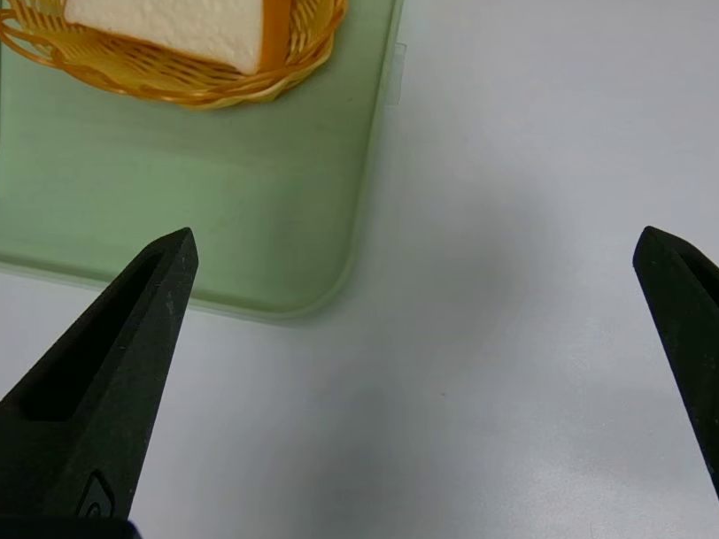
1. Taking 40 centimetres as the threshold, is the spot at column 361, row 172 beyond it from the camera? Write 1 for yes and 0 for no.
0
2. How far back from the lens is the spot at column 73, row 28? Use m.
0.283
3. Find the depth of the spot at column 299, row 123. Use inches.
10.9
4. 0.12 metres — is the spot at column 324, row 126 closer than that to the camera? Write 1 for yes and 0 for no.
0
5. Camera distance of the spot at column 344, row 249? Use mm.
265
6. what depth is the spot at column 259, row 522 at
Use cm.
25.8
